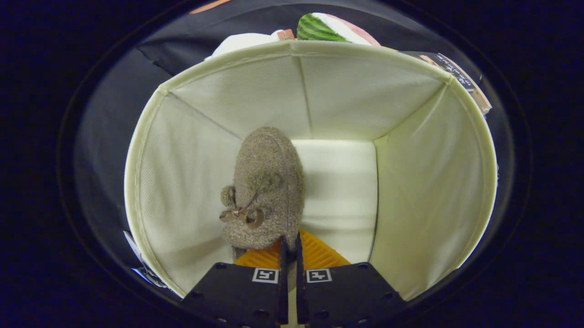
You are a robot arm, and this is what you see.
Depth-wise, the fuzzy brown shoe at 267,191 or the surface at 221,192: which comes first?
the fuzzy brown shoe at 267,191

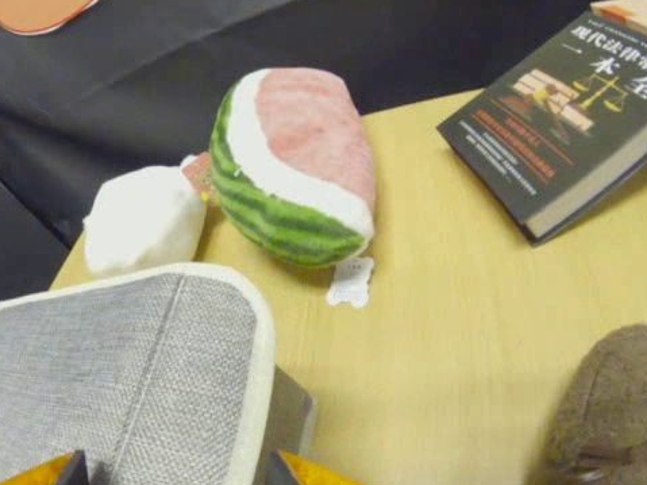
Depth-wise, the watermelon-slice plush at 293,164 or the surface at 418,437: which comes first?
the surface at 418,437

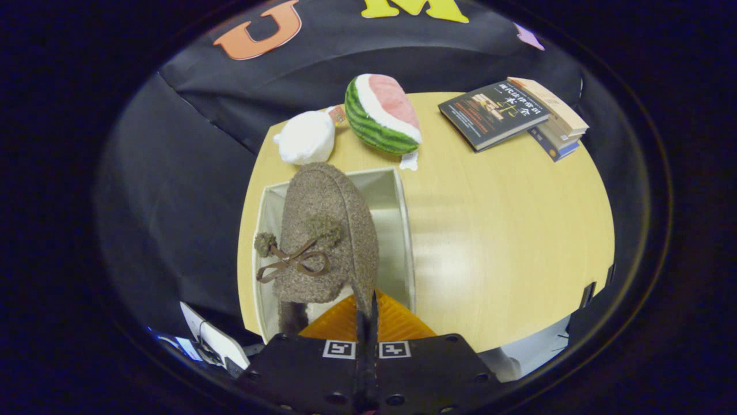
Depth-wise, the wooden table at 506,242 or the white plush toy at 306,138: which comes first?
the wooden table

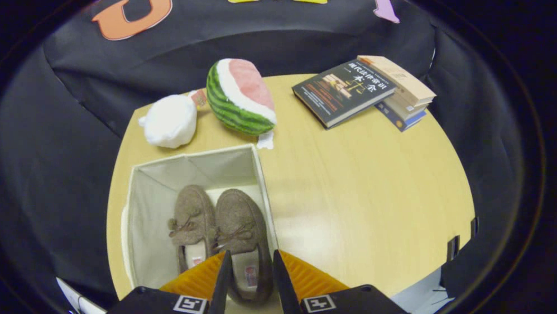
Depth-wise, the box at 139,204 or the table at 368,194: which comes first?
the box

